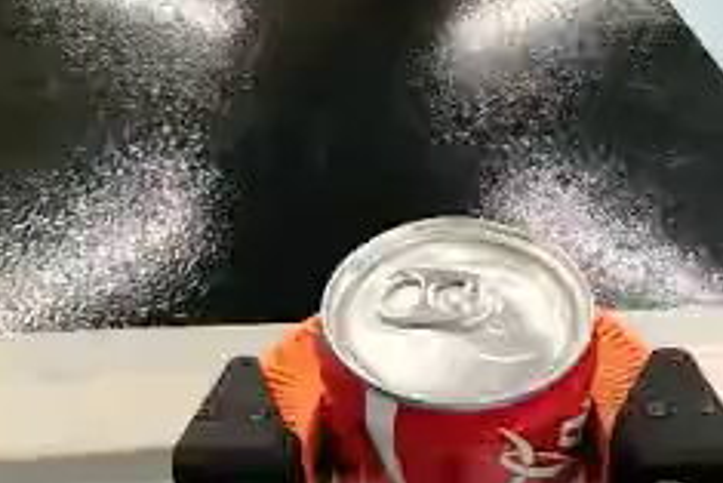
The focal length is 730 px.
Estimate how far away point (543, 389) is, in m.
0.132
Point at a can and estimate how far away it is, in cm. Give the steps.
Pixel: (453, 321)
Endpoints: (336, 450), (576, 450)
Apparent span = 576 - 336 = 240 px
Real span ~ 4.7 cm
Depth = focal length * real span / apparent span = 730 * 4.7 / 240 = 14.3 cm
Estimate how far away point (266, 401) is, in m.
0.141
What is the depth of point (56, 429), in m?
0.226
